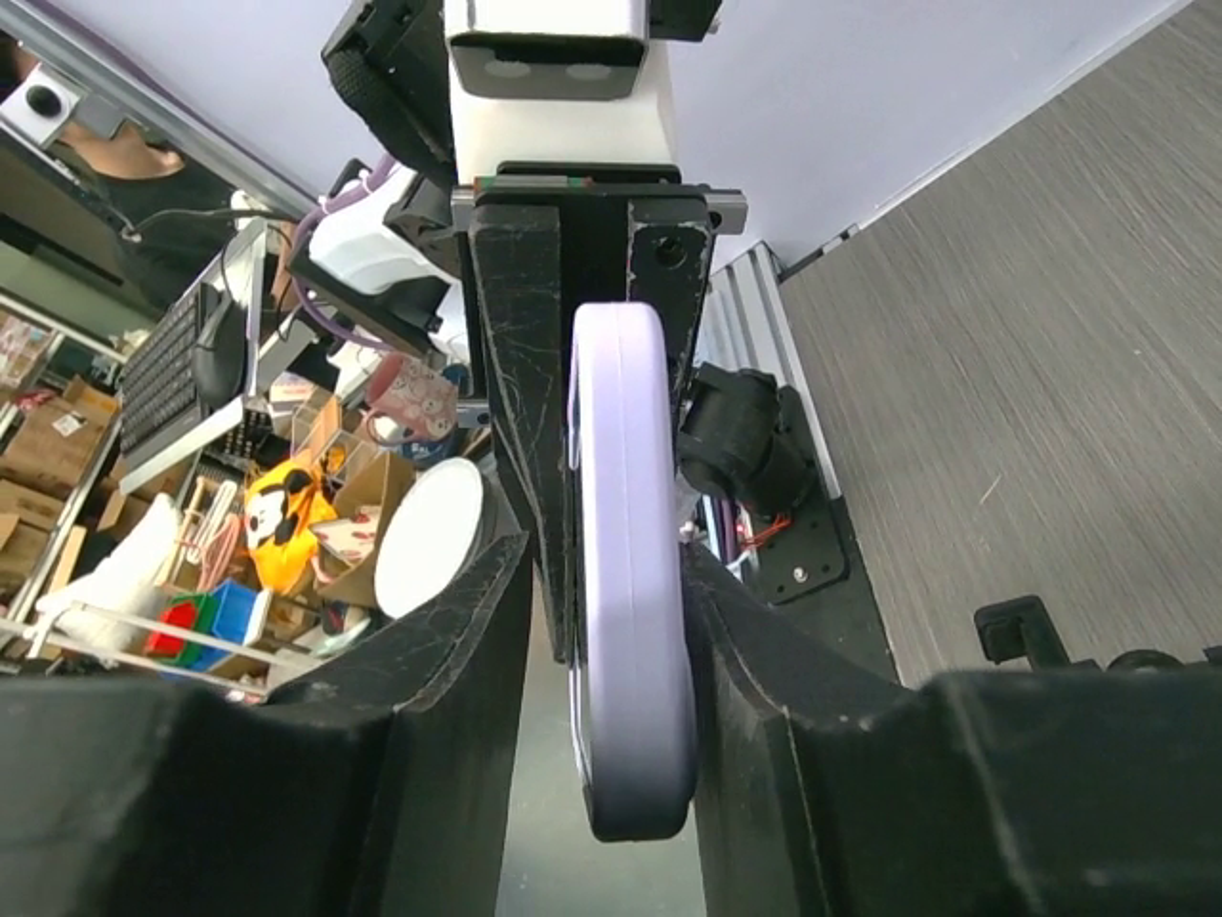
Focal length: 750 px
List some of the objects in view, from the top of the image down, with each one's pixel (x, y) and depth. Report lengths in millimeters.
black computer mouse: [218, 356]; 668 mm
black keyboard: [157, 386]; 806 mm
cardboard box: [52, 449]; 3309 mm
cardboard box: [386, 482]; 2556 mm
cardboard box: [35, 509]; 3165 mm
cardboard box: [121, 514]; 3355 mm
white round lid: [426, 543]; 906 mm
cardboard box: [21, 545]; 3060 mm
blue plastic bin: [235, 602]; 2627 mm

